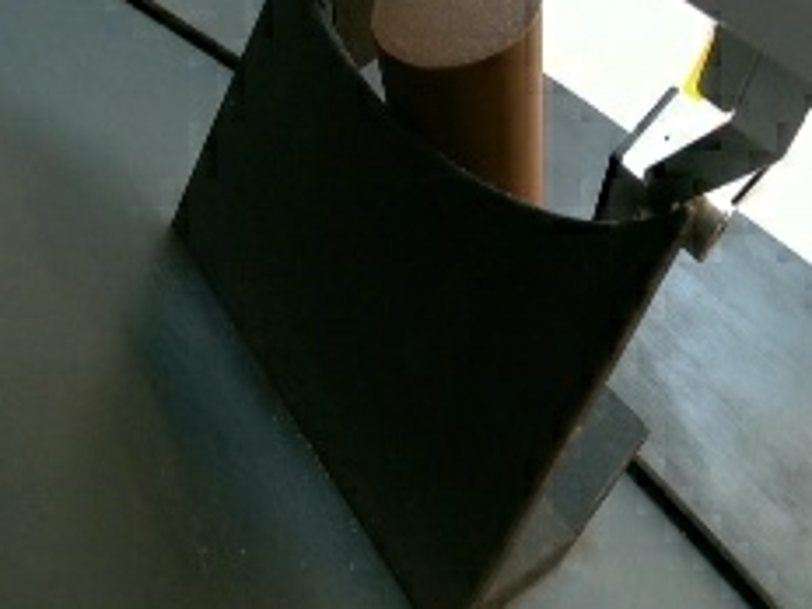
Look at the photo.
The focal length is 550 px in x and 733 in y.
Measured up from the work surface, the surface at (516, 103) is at 7.3 cm.
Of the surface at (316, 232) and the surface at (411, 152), the surface at (316, 232) is lower.
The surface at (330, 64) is 5.5 cm above the work surface.
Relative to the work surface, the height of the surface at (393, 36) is 6.8 cm.
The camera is 6.0 cm above the work surface.
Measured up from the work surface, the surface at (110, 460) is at 0.0 cm.
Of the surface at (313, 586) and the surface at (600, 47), the surface at (600, 47) is higher.
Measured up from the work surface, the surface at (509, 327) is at 4.4 cm.
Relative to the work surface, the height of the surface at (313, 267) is 2.3 cm.
